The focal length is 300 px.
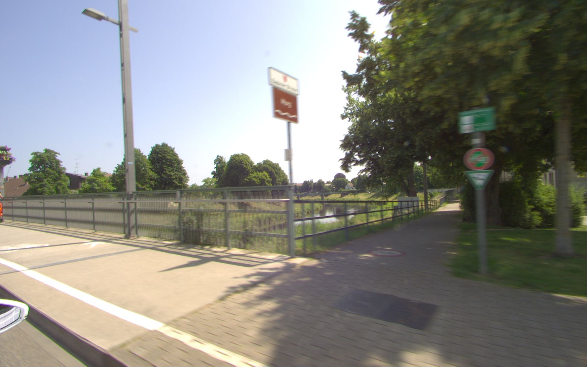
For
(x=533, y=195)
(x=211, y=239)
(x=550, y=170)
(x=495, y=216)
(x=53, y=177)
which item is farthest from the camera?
(x=53, y=177)

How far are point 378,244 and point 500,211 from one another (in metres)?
9.70

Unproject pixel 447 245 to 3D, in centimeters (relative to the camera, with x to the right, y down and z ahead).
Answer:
(355, 125, 695)

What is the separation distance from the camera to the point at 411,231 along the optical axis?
32.7 ft

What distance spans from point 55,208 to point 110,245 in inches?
276

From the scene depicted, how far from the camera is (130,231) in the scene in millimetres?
8691

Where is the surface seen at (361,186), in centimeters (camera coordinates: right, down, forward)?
(332, -12, 1479)

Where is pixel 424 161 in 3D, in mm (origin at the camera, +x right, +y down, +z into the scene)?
(5603, -1126, 12849)

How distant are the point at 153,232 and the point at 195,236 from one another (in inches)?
70.9

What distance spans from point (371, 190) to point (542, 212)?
11016 millimetres

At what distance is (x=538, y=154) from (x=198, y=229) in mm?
12182

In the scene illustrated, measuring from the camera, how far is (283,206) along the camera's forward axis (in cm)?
559

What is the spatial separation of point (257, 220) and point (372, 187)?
9348 mm

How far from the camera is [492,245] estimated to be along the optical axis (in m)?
6.95

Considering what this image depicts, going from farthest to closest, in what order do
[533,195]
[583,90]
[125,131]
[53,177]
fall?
[53,177]
[533,195]
[125,131]
[583,90]

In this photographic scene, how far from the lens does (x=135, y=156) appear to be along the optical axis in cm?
883

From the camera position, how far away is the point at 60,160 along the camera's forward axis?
62356mm

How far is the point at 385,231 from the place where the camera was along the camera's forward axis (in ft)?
33.3

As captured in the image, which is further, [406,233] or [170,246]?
[406,233]

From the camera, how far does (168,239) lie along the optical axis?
8159 mm

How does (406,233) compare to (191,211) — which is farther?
(406,233)

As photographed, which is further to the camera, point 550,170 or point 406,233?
point 550,170

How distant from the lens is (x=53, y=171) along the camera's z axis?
60.5 m
